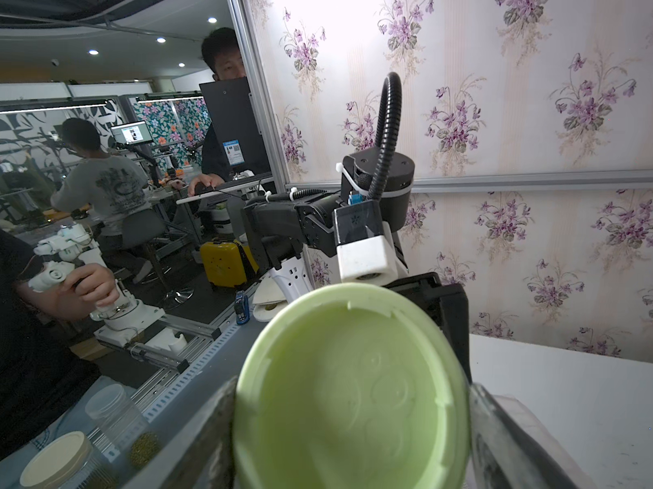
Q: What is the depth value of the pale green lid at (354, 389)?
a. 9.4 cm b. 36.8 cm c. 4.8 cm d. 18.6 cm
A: a. 9.4 cm
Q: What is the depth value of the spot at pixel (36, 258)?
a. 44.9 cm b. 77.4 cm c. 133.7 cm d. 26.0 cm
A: b. 77.4 cm
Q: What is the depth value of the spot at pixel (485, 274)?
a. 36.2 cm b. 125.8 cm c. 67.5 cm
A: c. 67.5 cm
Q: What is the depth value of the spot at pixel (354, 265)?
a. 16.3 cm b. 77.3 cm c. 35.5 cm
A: a. 16.3 cm
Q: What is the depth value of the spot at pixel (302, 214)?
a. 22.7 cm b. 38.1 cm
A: b. 38.1 cm
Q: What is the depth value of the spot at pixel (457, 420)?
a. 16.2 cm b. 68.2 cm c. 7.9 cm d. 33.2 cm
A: c. 7.9 cm
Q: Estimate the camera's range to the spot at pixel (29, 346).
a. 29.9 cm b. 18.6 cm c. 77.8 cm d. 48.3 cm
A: c. 77.8 cm
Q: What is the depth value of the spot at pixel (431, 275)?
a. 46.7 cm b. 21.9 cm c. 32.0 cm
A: b. 21.9 cm
